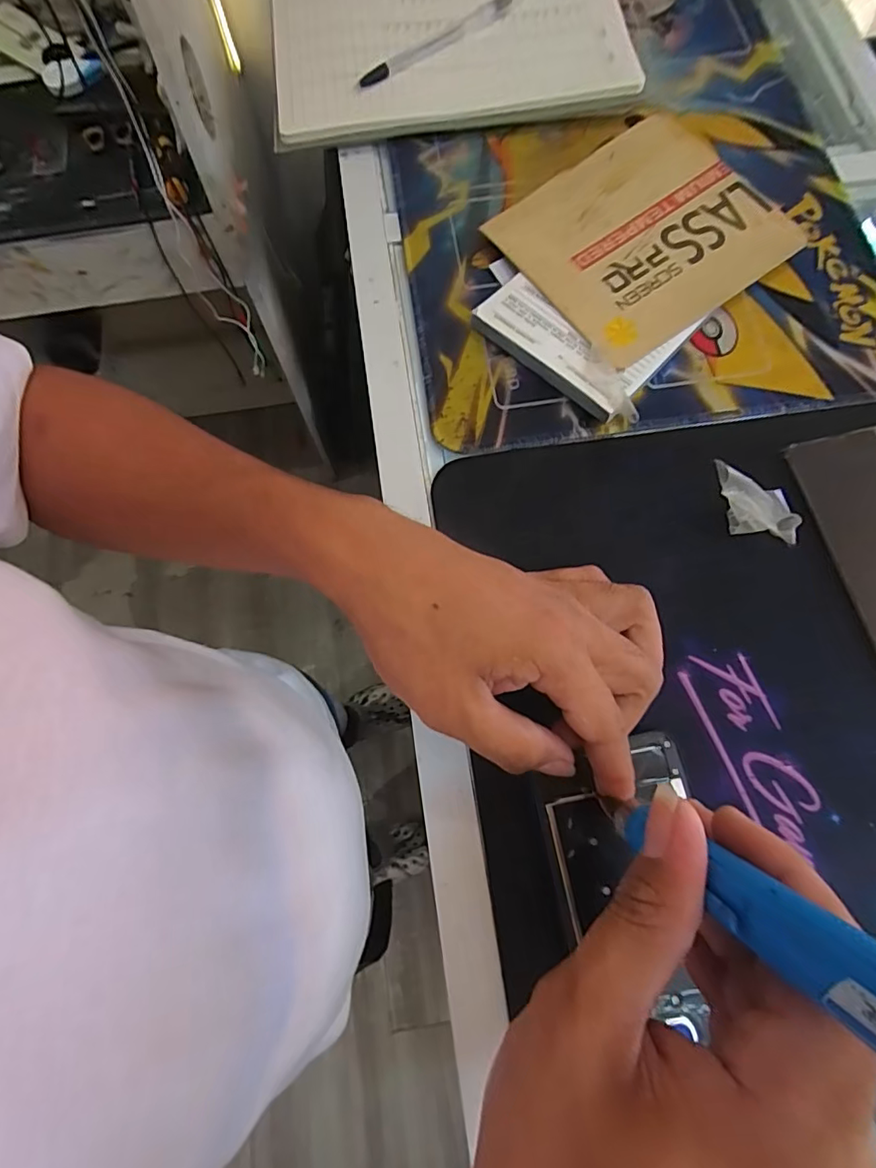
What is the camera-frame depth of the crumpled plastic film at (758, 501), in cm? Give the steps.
Edge pixels: (718, 480), (802, 522)
Real span parallel to the image plane ≈ 5.0 cm
Span in the image = √((802 − 718)² + (522 − 480)²) = 94 px
Focal length ≈ 530 px
Distance = focal length × real span / span in the image = 530 × 5.0 / 94 = 28.2 cm
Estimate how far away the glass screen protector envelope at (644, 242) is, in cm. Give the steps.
Edge pixels: (482, 226), (806, 238)
Real span parallel to the image plane ≈ 20.9 cm
Span in the image = √((806 − 482)² + (238 − 226)²) = 324 px
Distance = focal length × real span / span in the image = 530 × 20.9 / 324 = 34.2 cm
